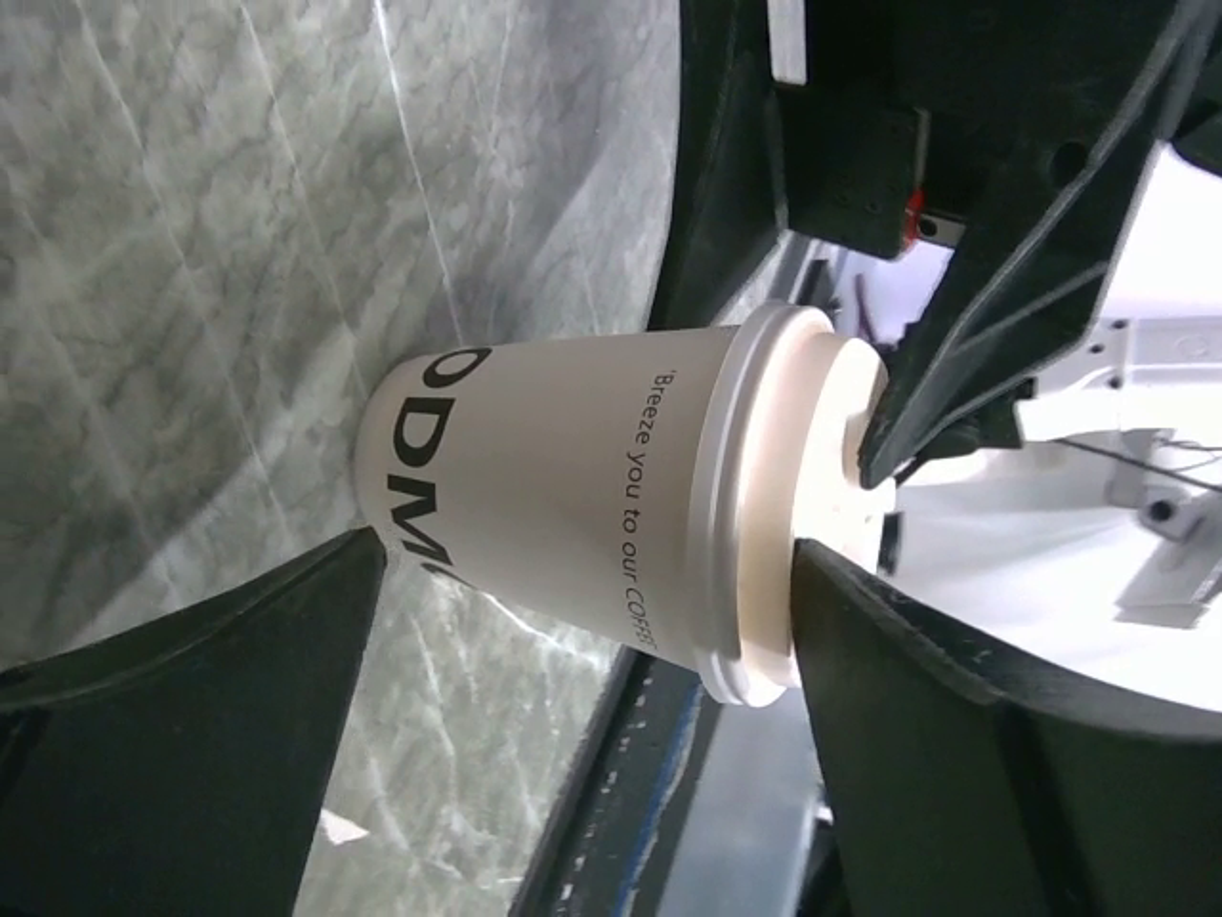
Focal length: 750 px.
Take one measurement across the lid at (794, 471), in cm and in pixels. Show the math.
Real size ≈ 8.1 cm
Opposite edges: (772, 699), (811, 310)
Size in pixels = √((811 - 772)² + (699 - 310)²) = 391 px
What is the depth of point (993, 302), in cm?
16.8
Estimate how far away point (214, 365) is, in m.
0.160
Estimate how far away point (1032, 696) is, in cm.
7.2
